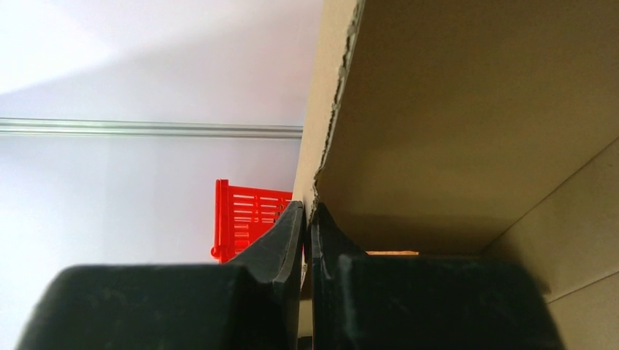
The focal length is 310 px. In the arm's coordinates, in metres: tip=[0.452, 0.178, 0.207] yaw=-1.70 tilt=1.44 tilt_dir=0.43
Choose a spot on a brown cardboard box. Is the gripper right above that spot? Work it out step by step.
Brown cardboard box: pixel (463, 102)
Going straight down, the gripper lands at: (597, 208)
Gap right in the picture: about 0.020 m, after correcting for the viewing angle (in raw pixels, the point is left of the landing spot)
Gap up in the picture: about 0.053 m
Picture right, in the arm's axes = (cos(yaw), sin(yaw)) = (cos(-1.70), sin(-1.70)) = (-0.129, -0.992)
Picture up, in the arm's axes = (-sin(yaw), cos(yaw)) = (0.992, -0.129)
Move = gap right * picture right + gap up * picture up = 0.020 * (-0.129, -0.992) + 0.053 * (0.992, -0.129) = (0.050, -0.027) m
New position = tip + move = (0.452, 0.178) + (0.050, -0.027) = (0.502, 0.151) m
Length of the move = sqrt(0.050^2 + (-0.027)^2) = 0.057 m
Lined up (within 0.02 m)? 0.057 >= 0.02, so no
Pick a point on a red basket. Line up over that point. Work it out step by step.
Red basket: pixel (250, 207)
Going straight down, the gripper lands at: (597, 208)
Gap right in the picture: about -0.450 m
Gap up in the picture: about 0.008 m
Picture right, in the arm's axes = (cos(yaw), sin(yaw)) = (cos(-1.70), sin(-1.70)) = (-0.129, -0.992)
Picture up, in the arm's axes = (-sin(yaw), cos(yaw)) = (0.992, -0.129)
Move = gap right * picture right + gap up * picture up = -0.450 * (-0.129, -0.992) + 0.008 * (0.992, -0.129) = (0.066, 0.445) m
New position = tip + move = (0.452, 0.178) + (0.066, 0.445) = (0.518, 0.623) m
Length of the move = sqrt(0.066^2 + 0.445^2) = 0.450 m
Already lined up (within 0.02 m)? 0.450 >= 0.02, so no
